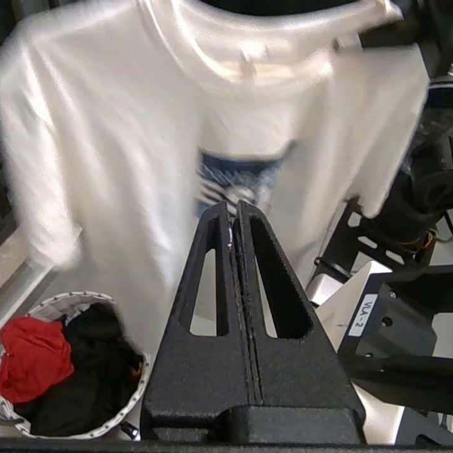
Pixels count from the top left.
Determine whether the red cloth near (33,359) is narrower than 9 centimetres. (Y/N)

N

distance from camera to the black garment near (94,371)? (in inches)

Approximately 39.5 inches

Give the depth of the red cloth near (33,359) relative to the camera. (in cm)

Approximately 95.5 centimetres

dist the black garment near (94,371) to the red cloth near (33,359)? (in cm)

Approximately 14.6 centimetres

